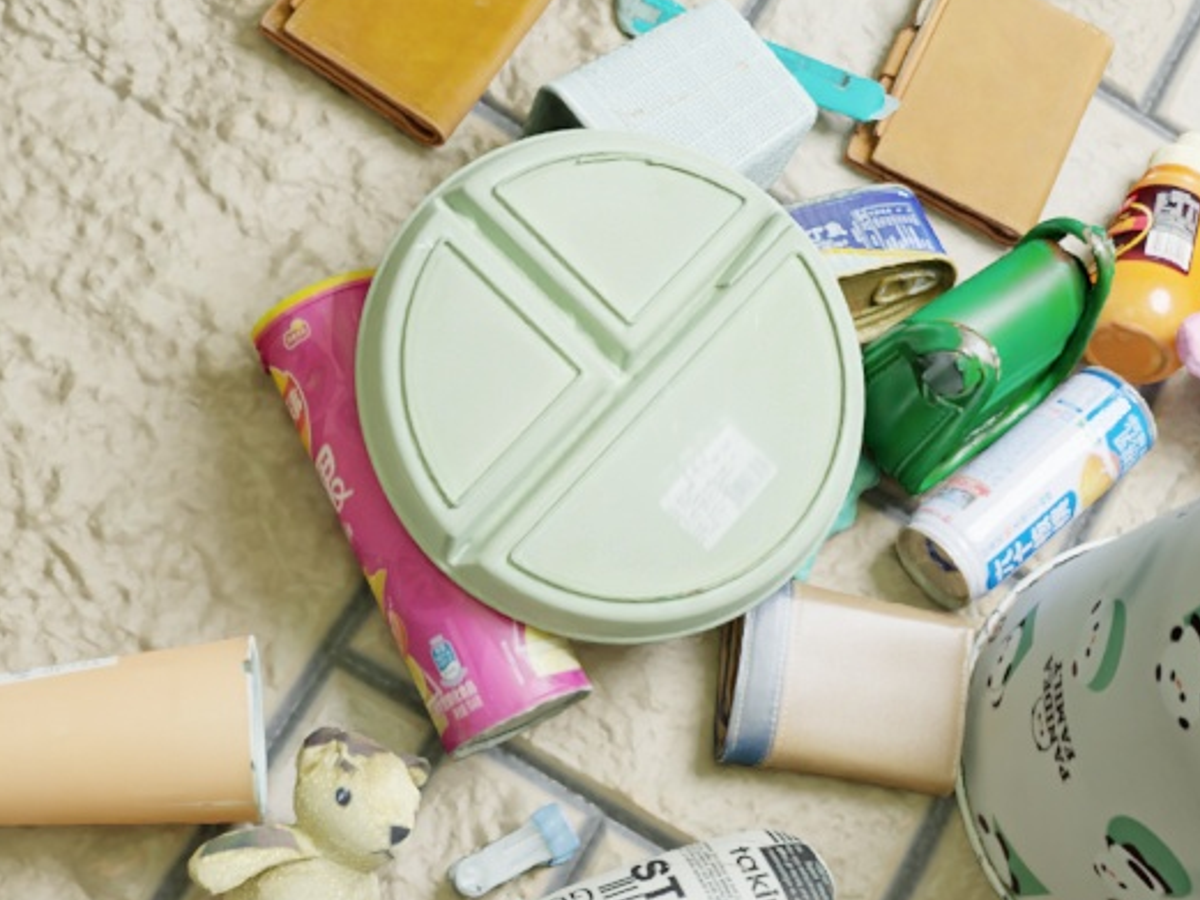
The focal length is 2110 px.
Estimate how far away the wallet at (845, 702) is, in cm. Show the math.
Endpoints: (721, 668), (965, 704)
Real size ≈ 11.4 cm
Apparent size = √((965 - 721)² + (704 - 668)²) = 247 px
Distance = focal length · real size / apparent size = 2110 · 11.4 / 247 = 97.4 cm
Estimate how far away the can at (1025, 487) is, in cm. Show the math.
Endpoints: (913, 580), (1144, 397)
Real size ≈ 14.2 cm
Apparent size = √((1144 - 913)² + (580 - 397)²) = 295 px
Distance = focal length · real size / apparent size = 2110 · 14.2 / 295 = 101.6 cm
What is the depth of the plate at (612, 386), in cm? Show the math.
Endpoints: (609, 131), (609, 644)
Real size ≈ 22.2 cm
Apparent size = 644 - 131 = 513 px
Distance = focal length · real size / apparent size = 2110 · 22.2 / 513 = 91.3 cm
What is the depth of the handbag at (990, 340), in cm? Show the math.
Endpoints: (864, 443), (1114, 258)
Real size ≈ 14.7 cm
Apparent size = √((1114 - 864)² + (443 - 258)²) = 311 px
Distance = focal length · real size / apparent size = 2110 · 14.7 / 311 = 99.7 cm
